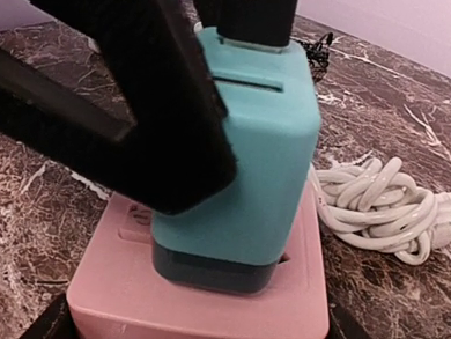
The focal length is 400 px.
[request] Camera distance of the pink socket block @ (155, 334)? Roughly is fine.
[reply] 75mm
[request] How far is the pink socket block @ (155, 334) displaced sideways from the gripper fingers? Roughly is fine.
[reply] Left 9mm
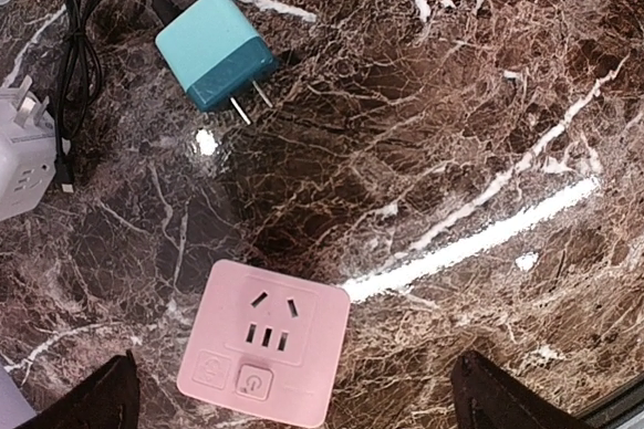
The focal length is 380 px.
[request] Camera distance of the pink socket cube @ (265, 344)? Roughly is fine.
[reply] 137mm
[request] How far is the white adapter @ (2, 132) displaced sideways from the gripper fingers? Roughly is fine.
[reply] Left 147mm
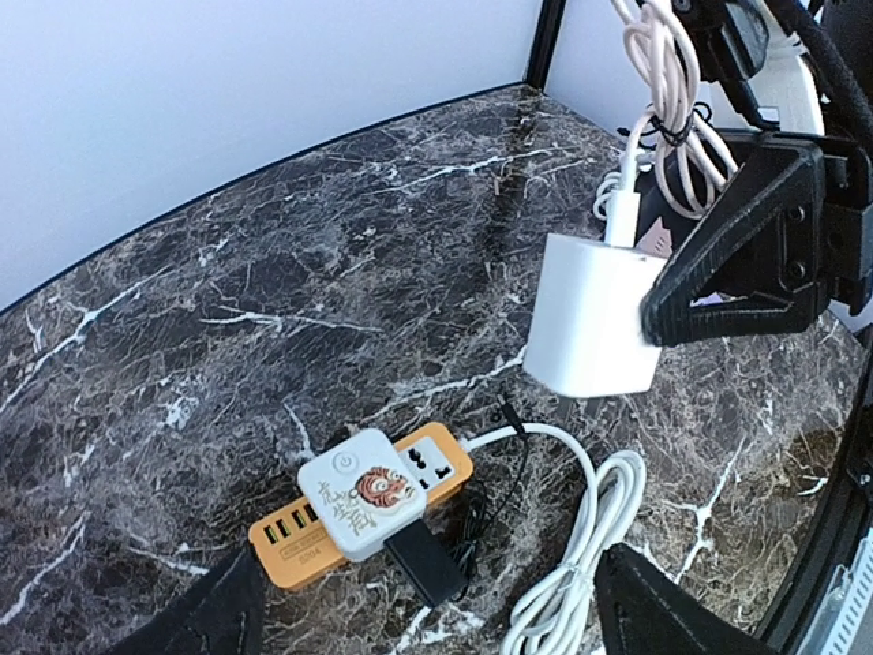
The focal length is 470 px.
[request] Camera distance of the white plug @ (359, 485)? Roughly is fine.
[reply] 240mm
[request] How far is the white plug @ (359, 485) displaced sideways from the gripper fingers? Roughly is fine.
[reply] Left 38mm
